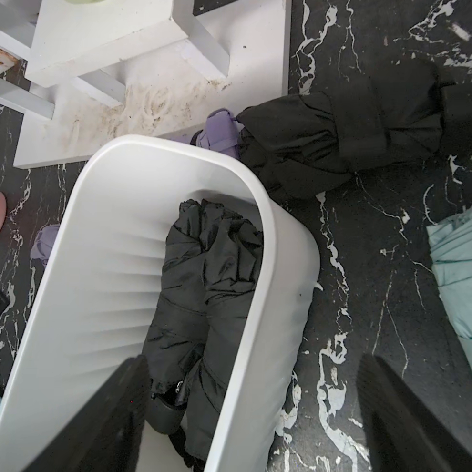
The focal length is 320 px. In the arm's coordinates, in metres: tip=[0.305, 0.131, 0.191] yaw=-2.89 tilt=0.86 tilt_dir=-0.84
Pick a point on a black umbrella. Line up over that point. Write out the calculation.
Black umbrella: pixel (402, 118)
Going straight down, the gripper lands at: (365, 322)
Error right in the image: about 0.044 m
Error up in the image: about 0.128 m
Image right, in the arm's axes = (cos(yaw), sin(yaw)) = (cos(-2.89), sin(-2.89)) = (-0.969, -0.249)
Image up, in the arm's axes = (-sin(yaw), cos(yaw)) = (0.249, -0.969)
Move = error right * image right + error up * image up = 0.044 * (-0.969, -0.249) + 0.128 * (0.249, -0.969) = (-0.011, -0.135) m
Target = tip + move = (0.305, 0.131) + (-0.011, -0.135) = (0.294, -0.004) m
Distance to move = sqrt((-0.011)^2 + (-0.135)^2) = 0.135 m
Lined up before moving (within 0.02 m)? 0.135 >= 0.02, so no
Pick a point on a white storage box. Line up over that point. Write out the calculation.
White storage box: pixel (97, 296)
Going straight down, the gripper lands at: (365, 322)
Error right in the image: about -0.190 m
Error up in the image: about 0.016 m
Image right, in the arm's axes = (cos(yaw), sin(yaw)) = (cos(-2.89), sin(-2.89)) = (-0.969, -0.249)
Image up, in the arm's axes = (-sin(yaw), cos(yaw)) = (0.249, -0.969)
Move = error right * image right + error up * image up = -0.190 * (-0.969, -0.249) + 0.016 * (0.249, -0.969) = (0.188, 0.032) m
Target = tip + move = (0.305, 0.131) + (0.188, 0.032) = (0.493, 0.163) m
Distance to move = sqrt(0.188^2 + 0.032^2) = 0.191 m
Lined up before moving (within 0.02 m)? 0.191 >= 0.02, so no
